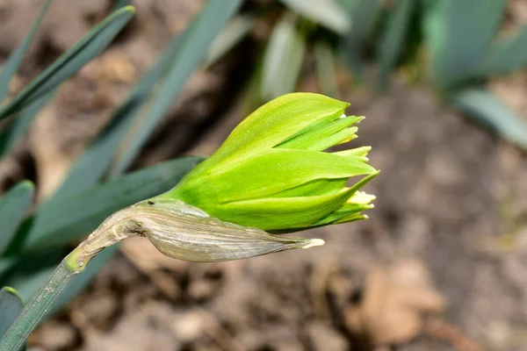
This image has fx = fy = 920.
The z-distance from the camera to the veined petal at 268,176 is 183 millimeters.
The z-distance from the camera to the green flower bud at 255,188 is 184 millimeters.
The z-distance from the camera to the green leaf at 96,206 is 240 millimeters.
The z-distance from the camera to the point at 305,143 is 188 millimeters.
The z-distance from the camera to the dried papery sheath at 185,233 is 186 millimeters.
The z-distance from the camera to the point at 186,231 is 186 millimeters.
